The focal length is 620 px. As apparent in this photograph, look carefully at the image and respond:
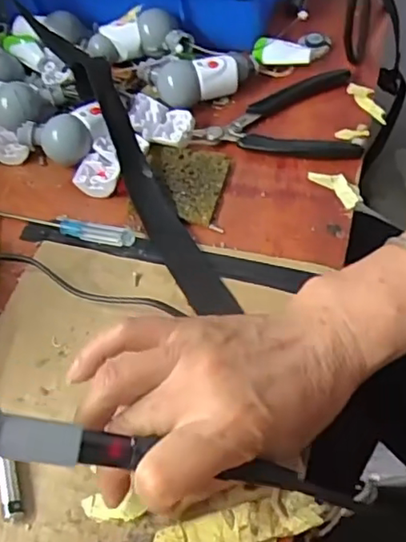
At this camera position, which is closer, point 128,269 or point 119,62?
point 128,269

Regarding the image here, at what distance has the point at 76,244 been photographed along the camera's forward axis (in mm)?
400

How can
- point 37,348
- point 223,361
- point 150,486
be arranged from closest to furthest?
point 150,486 → point 223,361 → point 37,348

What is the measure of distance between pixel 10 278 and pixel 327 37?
311 mm

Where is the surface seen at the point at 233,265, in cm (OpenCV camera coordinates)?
(1.9, -0.3, 38.0)

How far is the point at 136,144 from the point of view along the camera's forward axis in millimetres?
427

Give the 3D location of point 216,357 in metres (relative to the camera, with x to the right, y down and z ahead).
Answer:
(0.006, 0.037, 0.267)

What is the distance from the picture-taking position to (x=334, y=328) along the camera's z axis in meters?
0.296

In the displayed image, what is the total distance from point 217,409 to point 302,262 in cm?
14.4

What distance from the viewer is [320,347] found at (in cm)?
28.8

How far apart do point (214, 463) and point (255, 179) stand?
229 millimetres

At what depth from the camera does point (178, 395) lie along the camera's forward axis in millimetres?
263

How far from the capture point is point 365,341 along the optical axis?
0.964ft

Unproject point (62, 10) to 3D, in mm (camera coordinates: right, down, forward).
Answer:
(-114, -211, 490)

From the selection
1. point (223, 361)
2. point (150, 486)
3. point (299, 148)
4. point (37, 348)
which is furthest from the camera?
point (299, 148)

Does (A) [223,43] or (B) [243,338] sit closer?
(B) [243,338]

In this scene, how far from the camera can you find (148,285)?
0.376 metres

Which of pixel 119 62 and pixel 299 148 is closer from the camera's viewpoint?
pixel 299 148

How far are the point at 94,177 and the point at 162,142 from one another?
0.185 feet

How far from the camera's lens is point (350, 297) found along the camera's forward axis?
0.995 feet

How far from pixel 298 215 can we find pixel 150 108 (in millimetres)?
144

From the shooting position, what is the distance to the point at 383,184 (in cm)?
86.1

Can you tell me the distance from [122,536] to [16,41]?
0.376 metres
